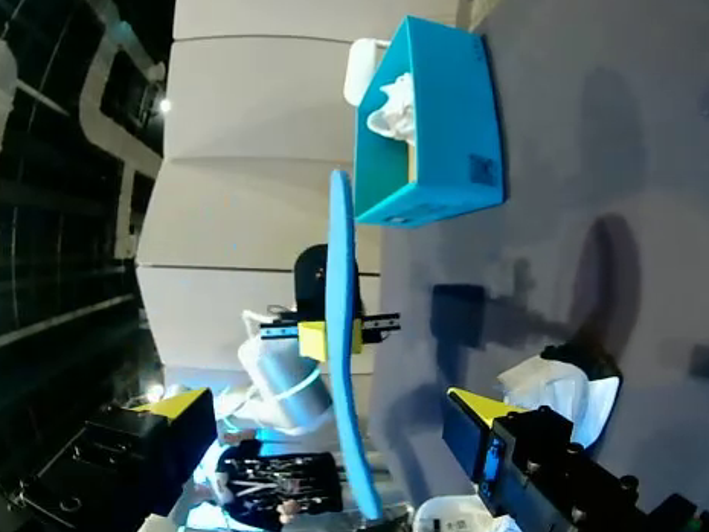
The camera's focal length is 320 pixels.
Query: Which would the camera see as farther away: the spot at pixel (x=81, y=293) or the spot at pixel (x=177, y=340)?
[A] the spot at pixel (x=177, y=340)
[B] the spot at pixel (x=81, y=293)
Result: B
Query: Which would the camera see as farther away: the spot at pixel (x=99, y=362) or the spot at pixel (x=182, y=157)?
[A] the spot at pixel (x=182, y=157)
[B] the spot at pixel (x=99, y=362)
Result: B
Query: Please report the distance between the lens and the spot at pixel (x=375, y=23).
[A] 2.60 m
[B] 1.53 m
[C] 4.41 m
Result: B
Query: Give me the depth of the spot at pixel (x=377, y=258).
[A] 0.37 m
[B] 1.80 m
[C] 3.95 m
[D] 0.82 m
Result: B
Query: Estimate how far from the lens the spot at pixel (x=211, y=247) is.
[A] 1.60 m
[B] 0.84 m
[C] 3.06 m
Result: A
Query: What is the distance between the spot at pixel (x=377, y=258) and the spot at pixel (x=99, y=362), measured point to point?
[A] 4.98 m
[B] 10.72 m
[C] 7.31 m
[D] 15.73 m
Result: A
